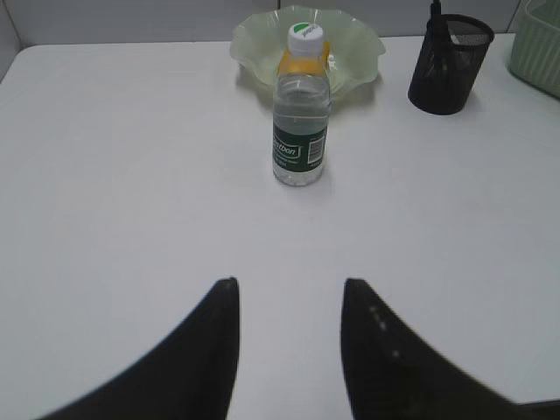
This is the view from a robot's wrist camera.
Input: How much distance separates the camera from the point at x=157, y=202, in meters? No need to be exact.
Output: 0.46m
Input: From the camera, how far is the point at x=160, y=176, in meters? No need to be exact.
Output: 0.49m
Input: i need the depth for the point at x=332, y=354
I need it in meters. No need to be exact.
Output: 0.36m
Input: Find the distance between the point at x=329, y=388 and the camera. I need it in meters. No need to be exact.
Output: 0.34m
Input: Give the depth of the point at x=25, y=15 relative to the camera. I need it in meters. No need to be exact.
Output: 0.63m
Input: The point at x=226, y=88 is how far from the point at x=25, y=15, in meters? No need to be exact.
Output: 0.32m
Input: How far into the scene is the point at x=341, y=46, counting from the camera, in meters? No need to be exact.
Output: 0.65m
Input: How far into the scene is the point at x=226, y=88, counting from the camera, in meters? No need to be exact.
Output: 0.61m
